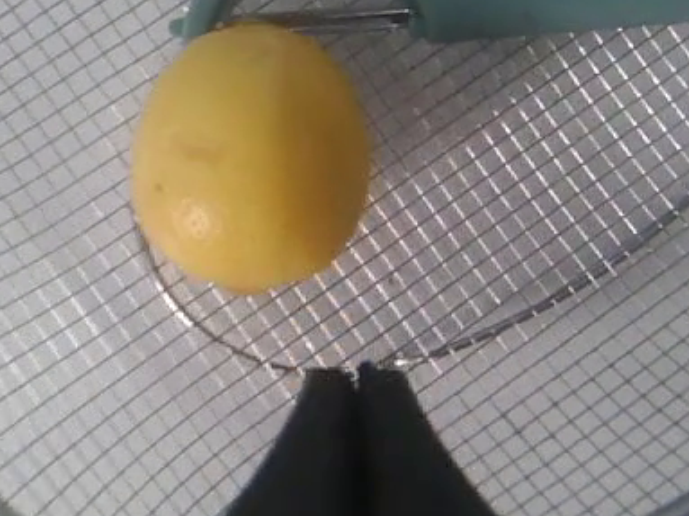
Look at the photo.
Camera-wise, the point at (477, 446) or the point at (310, 80), which is closer? -> the point at (310, 80)
depth from camera for the point at (661, 56)
Use m. -> about 0.253 meters
How long would a straight line from the point at (668, 38) to the point at (49, 272) be, in m? -> about 0.187 meters
What's the distance to the point at (49, 272) from the camera position, in m? -> about 0.247 meters
How far back from the lens is the point at (668, 38), in m? -> about 0.252 meters
Depth of the point at (234, 17) from the viewer, in m? -> about 0.233 meters
Estimate depth: the point at (103, 471). Use m. -> about 0.252 meters
Determine the distance from the point at (103, 471) to the point at (661, 56). Use m. -> about 0.197 meters
